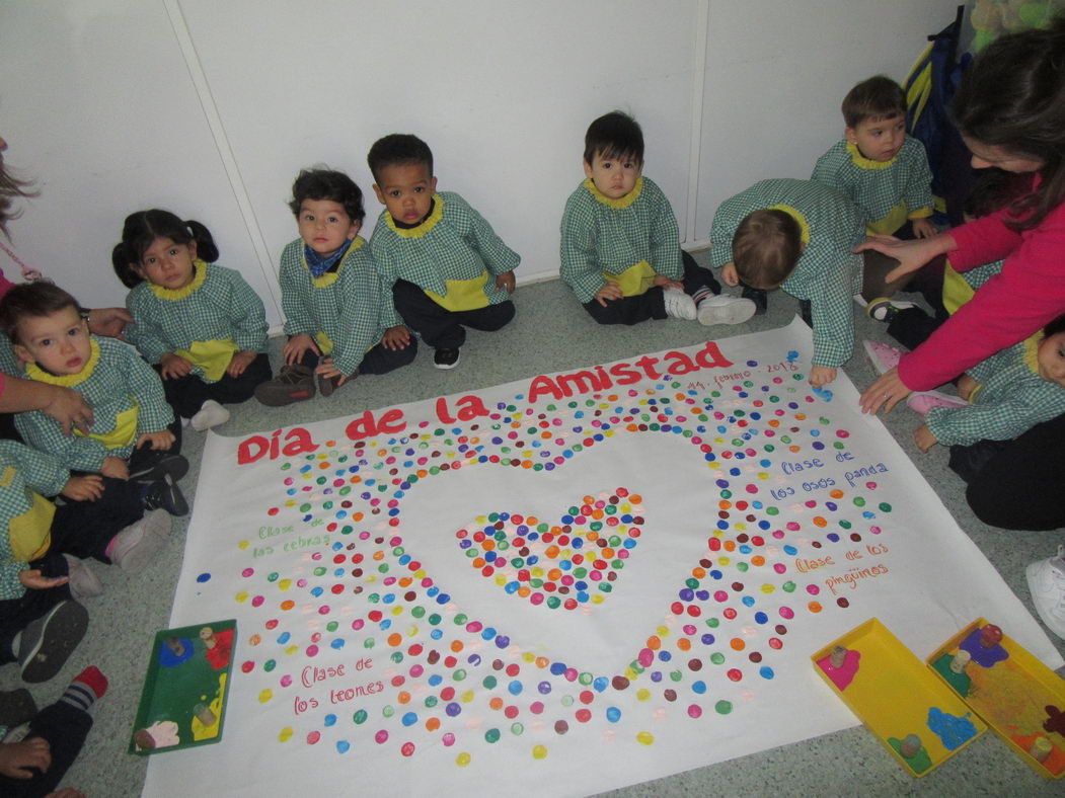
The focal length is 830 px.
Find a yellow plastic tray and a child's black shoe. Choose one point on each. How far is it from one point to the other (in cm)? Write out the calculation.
Yellow plastic tray: at (898, 697), depth: about 123.9 cm
Child's black shoe: at (51, 641), depth: about 141.5 cm
Offset across the image: about 136.3 cm
Depth offset = 141.5 - 123.9 = 17.6 cm
Straight-line distance = sqrt(offset across the image^2 + depth offset^2) = sqrt(136.3^2 + 17.6^2) = 137.4 cm
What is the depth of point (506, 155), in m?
1.905
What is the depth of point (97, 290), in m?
1.913
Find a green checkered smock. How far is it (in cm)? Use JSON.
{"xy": [819, 255], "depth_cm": 172.3}
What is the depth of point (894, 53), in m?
1.951
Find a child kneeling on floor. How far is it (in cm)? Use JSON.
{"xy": [437, 252], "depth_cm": 187.0}
